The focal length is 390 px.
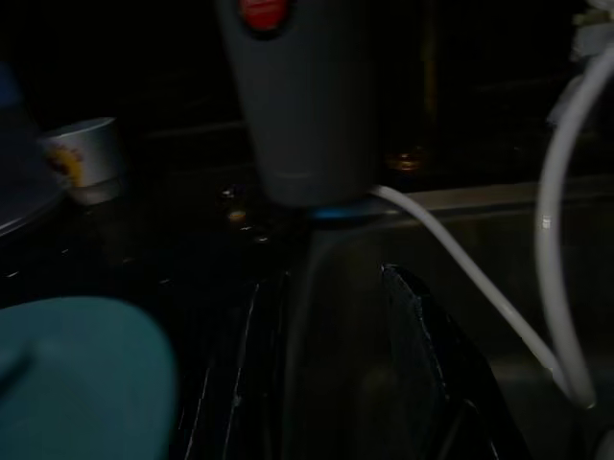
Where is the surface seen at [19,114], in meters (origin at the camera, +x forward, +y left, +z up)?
(0.410, 0.303, 0.117)

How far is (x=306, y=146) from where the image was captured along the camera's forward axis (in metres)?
0.301

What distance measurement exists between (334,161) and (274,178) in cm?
5.2

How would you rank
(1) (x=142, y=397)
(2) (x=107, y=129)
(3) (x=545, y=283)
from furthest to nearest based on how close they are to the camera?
(2) (x=107, y=129), (3) (x=545, y=283), (1) (x=142, y=397)

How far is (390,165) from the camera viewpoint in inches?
14.27

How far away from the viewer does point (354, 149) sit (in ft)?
1.019

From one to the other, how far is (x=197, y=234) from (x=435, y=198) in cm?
20.9

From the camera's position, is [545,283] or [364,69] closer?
[545,283]

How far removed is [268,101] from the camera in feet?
0.953

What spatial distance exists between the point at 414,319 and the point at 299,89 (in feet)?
0.757

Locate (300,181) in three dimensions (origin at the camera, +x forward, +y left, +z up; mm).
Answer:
(315, 5, 35)

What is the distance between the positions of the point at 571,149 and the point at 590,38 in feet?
0.474

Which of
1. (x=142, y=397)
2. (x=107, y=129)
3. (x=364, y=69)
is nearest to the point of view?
(x=142, y=397)

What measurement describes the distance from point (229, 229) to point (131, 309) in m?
0.130

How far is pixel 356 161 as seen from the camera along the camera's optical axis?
0.316 m

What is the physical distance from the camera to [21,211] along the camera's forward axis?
395 mm

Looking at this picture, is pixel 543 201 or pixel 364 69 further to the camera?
pixel 364 69

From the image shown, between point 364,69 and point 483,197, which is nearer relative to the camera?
point 364,69

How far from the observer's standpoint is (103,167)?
42.0cm

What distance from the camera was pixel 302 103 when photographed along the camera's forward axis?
285 millimetres

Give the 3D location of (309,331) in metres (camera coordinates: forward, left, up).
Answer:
(0.281, -0.002, -0.076)

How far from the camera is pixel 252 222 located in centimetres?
33.1
